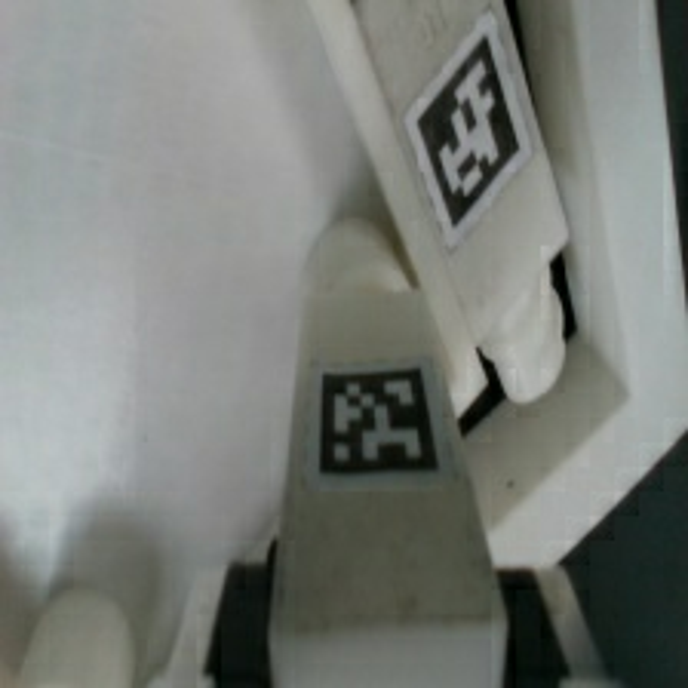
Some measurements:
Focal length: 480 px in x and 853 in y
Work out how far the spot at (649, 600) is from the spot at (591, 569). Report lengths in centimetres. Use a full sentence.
A straight line from the spot at (649, 600) to the spot at (591, 569) would be 3.6 centimeters long.

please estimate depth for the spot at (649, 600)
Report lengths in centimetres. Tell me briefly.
The depth of the spot at (649, 600) is 22.3 centimeters.

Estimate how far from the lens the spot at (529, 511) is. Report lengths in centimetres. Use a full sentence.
Looking through the camera, the spot at (529, 511) is about 16.6 centimeters away.

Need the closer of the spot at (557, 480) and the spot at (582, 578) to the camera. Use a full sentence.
For the spot at (557, 480) versus the spot at (582, 578), closer to the camera is the spot at (557, 480).

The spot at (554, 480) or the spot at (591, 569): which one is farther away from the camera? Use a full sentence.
Of the spot at (554, 480) and the spot at (591, 569), the one sitting further away is the spot at (591, 569).

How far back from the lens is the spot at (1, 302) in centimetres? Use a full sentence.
Seen from the camera, the spot at (1, 302) lies at a depth of 15.0 centimeters.

